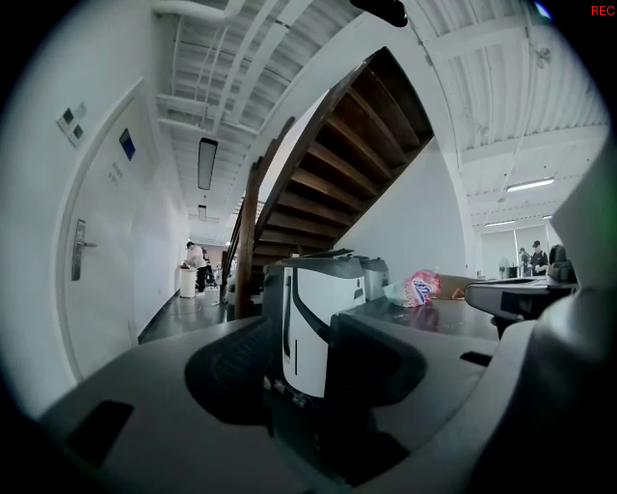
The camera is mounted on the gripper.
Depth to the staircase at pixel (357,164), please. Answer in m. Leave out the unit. 1.49
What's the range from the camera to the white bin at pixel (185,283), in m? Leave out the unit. 3.63
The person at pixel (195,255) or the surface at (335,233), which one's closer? surface at (335,233)
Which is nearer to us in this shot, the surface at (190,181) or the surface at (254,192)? surface at (254,192)
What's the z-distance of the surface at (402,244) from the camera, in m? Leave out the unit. 1.58
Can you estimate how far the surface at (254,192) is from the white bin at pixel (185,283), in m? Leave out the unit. 4.00
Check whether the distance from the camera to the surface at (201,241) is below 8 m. Yes
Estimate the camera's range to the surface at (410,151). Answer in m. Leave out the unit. 1.49
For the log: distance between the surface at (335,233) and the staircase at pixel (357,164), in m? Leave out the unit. 1.12
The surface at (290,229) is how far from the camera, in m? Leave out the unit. 1.85
